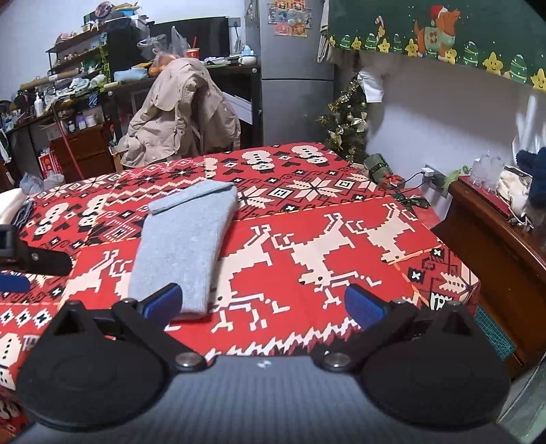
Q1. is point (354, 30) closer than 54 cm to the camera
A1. No

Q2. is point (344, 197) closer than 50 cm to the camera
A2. Yes

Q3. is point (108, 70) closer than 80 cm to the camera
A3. No

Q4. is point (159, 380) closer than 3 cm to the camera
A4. No

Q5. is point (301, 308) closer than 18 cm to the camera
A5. No

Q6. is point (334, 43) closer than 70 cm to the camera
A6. No

